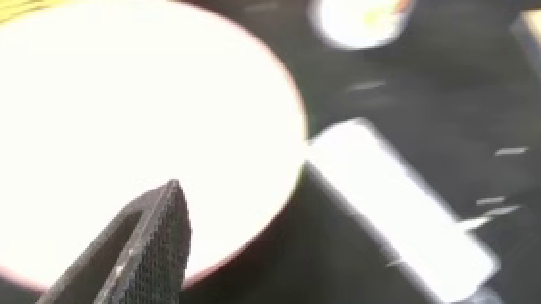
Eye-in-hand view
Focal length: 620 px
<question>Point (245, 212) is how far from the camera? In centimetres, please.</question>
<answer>29.8</answer>
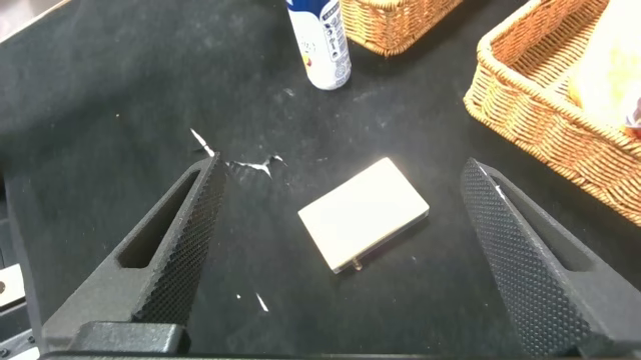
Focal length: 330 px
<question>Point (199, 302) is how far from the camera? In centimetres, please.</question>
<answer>29.5</answer>
